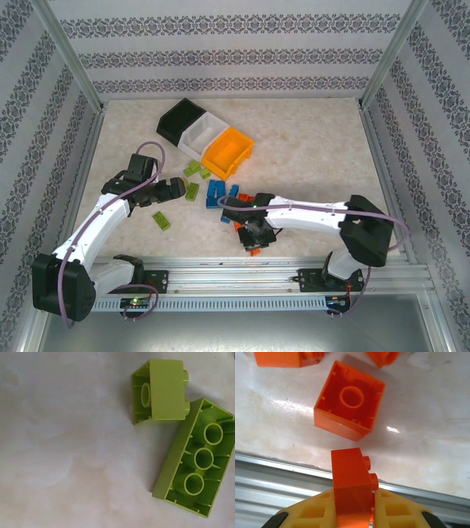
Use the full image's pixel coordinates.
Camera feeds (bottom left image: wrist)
Could you estimate how far the spot at (48, 492) is from the camera? Measure in centimetres. -> Measured from the camera, the spot at (48, 492) is 18.5 cm away.
Could you estimate how far the spot at (28, 483) is from the camera? Measure in centimetres. -> Measured from the camera, the spot at (28, 483) is 18.3 cm away.
Could you estimate how far the spot at (3, 467) is from the camera? Measure in centimetres. -> Measured from the camera, the spot at (3, 467) is 18.0 cm away.
Could you estimate how far the spot at (177, 479) is from the camera? Measure in centimetres. -> Measured from the camera, the spot at (177, 479) is 19.1 cm away.
Could you estimate how far the spot at (80, 485) is from the camera? Measure in centimetres. -> Measured from the camera, the spot at (80, 485) is 19.1 cm away.
Could you estimate how far the spot at (183, 358) is from the camera? Measure in centimetres. -> Measured from the camera, the spot at (183, 358) is 21.4 cm away.
